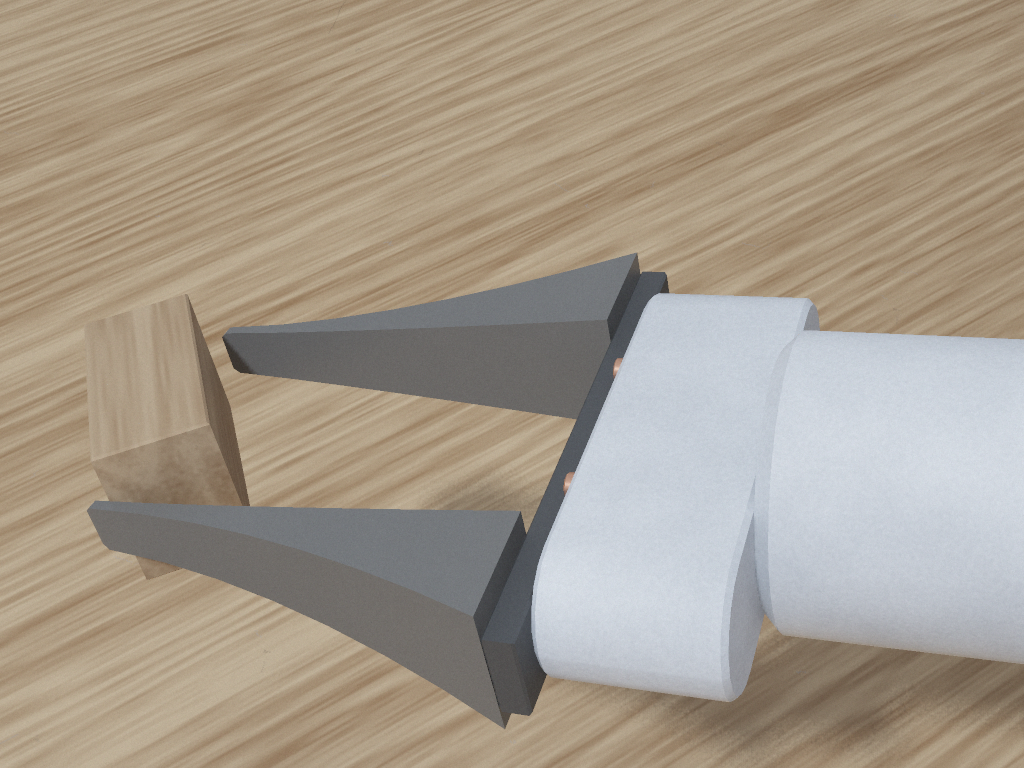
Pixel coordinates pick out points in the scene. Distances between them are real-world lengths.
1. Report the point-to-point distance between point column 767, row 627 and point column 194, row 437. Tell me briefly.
Roughly 295 millimeters in a straight line.
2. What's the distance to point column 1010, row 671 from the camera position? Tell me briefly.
About 501 millimeters from the camera.
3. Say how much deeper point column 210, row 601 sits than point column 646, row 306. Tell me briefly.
Estimated 234 millimeters.
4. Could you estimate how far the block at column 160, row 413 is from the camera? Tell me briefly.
Its depth is about 280 millimeters.
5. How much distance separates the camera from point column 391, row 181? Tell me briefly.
Depth: 657 millimeters.
